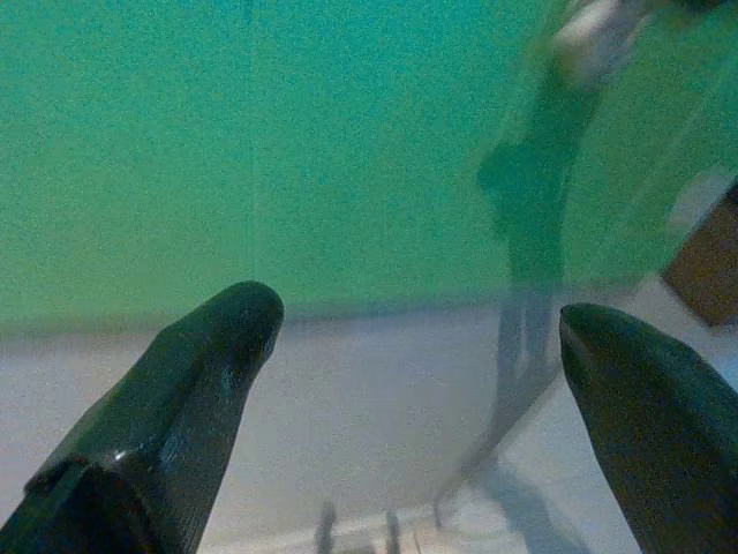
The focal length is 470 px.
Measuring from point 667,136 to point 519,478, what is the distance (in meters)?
0.790

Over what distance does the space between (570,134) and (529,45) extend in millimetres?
57

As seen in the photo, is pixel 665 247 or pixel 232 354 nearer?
pixel 232 354

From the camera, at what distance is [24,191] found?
185 mm

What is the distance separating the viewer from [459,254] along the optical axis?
0.281 m

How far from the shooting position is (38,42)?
15.1cm

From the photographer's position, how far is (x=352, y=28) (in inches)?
6.84

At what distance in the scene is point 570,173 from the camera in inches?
10.06

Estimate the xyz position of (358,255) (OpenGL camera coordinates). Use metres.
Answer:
(-0.008, 0.010, -0.257)

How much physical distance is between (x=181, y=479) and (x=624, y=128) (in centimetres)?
25.7

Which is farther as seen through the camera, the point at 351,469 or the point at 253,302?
the point at 351,469

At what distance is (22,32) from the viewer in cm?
14.8

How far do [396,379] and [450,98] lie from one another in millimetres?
242

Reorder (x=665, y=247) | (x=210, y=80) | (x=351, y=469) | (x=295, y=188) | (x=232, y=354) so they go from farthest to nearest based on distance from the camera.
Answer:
(x=351, y=469), (x=665, y=247), (x=295, y=188), (x=210, y=80), (x=232, y=354)

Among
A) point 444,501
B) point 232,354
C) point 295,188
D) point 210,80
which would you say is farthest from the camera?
point 444,501

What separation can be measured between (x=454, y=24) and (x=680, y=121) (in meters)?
0.148

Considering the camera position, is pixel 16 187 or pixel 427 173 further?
pixel 427 173

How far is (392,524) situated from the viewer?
758 mm

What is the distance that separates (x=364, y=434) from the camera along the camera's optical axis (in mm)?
457

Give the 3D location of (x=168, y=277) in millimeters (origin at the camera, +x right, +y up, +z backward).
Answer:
(-103, -1, -237)

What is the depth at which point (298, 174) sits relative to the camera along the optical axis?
0.693ft

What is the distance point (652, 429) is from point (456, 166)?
17.8 cm

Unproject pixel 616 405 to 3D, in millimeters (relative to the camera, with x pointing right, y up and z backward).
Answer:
(41, -22, -80)
